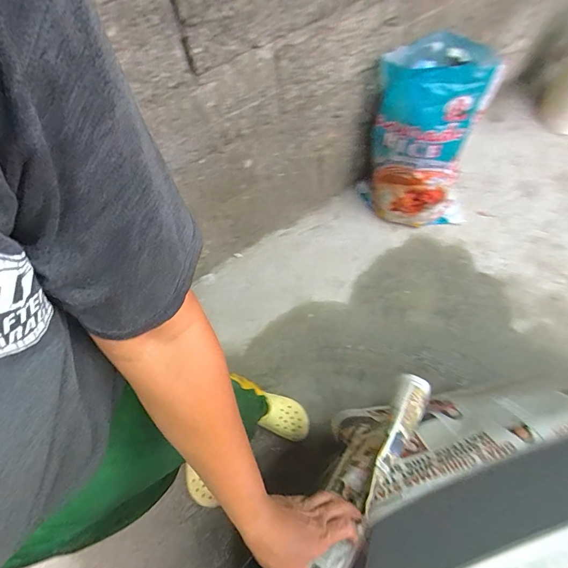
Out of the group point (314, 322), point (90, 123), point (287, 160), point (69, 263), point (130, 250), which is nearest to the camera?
point (90, 123)

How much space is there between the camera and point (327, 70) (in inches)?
41.85

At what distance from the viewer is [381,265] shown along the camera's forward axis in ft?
4.820

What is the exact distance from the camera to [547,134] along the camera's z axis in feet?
5.311

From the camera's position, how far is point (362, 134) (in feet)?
4.417

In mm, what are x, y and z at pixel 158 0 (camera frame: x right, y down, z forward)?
(-237, -532, 705)

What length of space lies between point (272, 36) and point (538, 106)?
1321mm

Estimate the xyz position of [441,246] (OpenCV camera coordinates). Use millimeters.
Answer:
(621, -147, 1478)

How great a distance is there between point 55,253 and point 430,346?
4.276 feet

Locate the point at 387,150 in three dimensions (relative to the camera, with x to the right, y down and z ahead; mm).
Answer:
(360, -463, 1301)

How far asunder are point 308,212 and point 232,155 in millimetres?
535

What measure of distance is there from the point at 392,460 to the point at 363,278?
0.954m

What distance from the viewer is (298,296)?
4.772ft

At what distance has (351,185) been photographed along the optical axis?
1.539 meters

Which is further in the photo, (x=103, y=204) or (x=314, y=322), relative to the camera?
(x=314, y=322)

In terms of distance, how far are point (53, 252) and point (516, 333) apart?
57.51 inches

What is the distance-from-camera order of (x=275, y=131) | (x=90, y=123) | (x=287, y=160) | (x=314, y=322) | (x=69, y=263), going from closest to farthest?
(x=90, y=123) < (x=69, y=263) < (x=275, y=131) < (x=287, y=160) < (x=314, y=322)

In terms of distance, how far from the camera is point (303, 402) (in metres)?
1.250

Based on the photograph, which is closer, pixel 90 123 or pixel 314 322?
pixel 90 123

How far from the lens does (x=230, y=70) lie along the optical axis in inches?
34.96

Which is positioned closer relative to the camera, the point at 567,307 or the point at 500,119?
the point at 567,307

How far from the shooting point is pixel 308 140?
1270 millimetres

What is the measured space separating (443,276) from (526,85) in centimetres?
88.4
